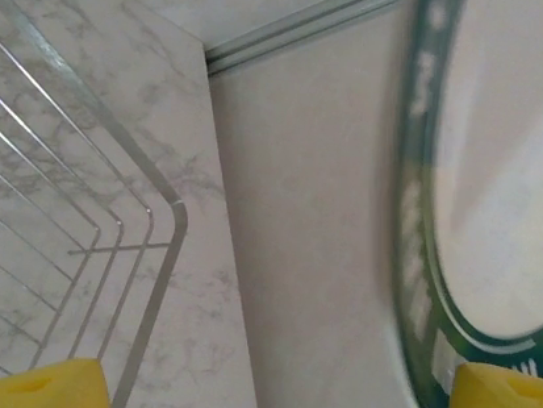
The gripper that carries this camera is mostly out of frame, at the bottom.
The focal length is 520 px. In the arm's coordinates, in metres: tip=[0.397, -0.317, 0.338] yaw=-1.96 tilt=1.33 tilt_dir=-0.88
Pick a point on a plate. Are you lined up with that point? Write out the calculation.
Plate: pixel (539, 138)
Where the gripper would land if lowered vertically: left of the picture
Offset right in the picture: about 0.035 m
Offset up in the picture: about 0.063 m
Picture right, in the arm's axes = (cos(yaw), sin(yaw)) = (cos(-1.96), sin(-1.96)) = (-0.379, -0.925)
Picture up, in the arm's axes = (-sin(yaw), cos(yaw)) = (0.925, -0.379)
Move = offset right * picture right + offset up * picture up = 0.035 * (-0.379, -0.925) + 0.063 * (0.925, -0.379) = (0.045, -0.056) m
Target = tip + move = (0.397, -0.317) + (0.045, -0.056) = (0.442, -0.373) m
Length of the move = sqrt(0.045^2 + (-0.056)^2) = 0.072 m
Lined up (within 0.02 m)? 0.072 >= 0.02, so no
